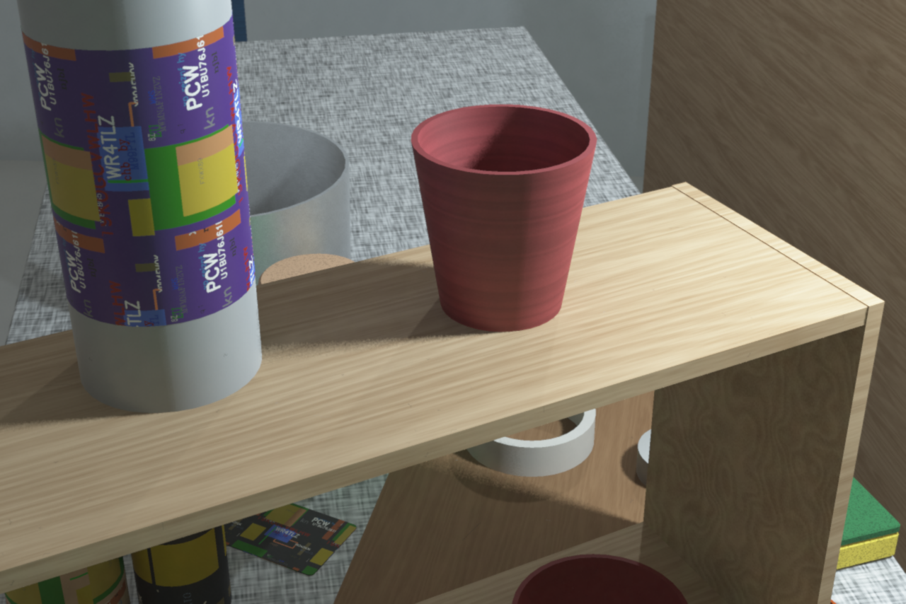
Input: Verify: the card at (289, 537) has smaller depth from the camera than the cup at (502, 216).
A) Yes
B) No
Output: B
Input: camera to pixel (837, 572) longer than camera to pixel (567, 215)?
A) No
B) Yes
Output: B
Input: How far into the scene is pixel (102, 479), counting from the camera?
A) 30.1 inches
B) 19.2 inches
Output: B
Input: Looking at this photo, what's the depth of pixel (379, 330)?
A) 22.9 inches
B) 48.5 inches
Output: A
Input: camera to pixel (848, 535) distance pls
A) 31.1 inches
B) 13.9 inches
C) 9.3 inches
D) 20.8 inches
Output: A
